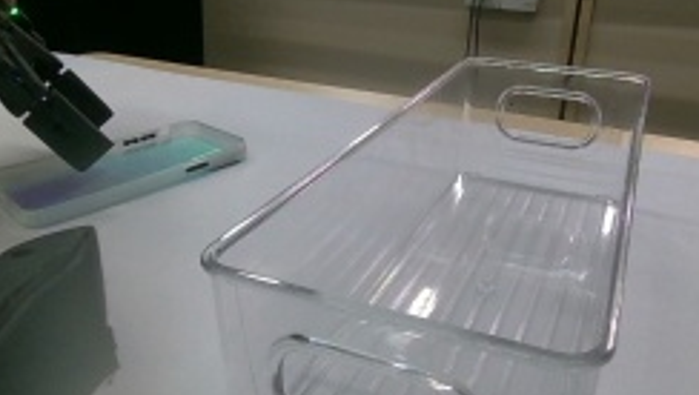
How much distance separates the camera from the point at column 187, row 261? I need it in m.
0.295 m or so.

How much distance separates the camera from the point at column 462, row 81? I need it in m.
0.348 m or so.

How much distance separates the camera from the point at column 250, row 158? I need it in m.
0.413 m or so.

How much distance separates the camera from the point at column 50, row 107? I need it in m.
0.307 m or so.

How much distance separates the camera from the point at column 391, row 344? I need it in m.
0.140 m or so.

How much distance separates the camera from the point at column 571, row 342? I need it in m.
0.243 m or so.

